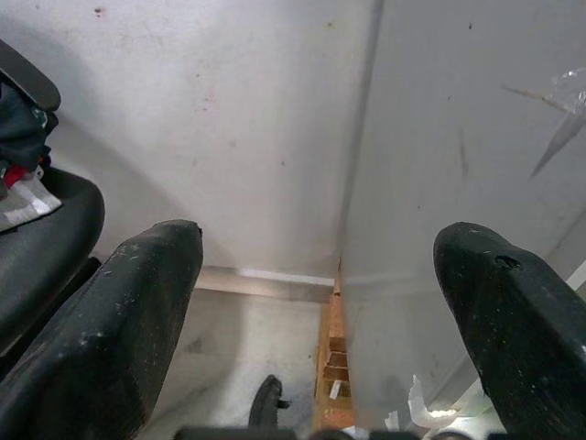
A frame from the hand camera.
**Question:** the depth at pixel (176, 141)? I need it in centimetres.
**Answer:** 70.1 centimetres

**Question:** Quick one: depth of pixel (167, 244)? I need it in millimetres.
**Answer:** 81 millimetres

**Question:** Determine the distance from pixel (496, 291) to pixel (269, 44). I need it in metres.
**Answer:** 0.568 metres

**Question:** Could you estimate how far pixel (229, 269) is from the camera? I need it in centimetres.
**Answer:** 94.9 centimetres

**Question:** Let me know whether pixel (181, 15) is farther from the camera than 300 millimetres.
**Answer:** yes

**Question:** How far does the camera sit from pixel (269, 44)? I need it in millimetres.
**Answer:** 564 millimetres

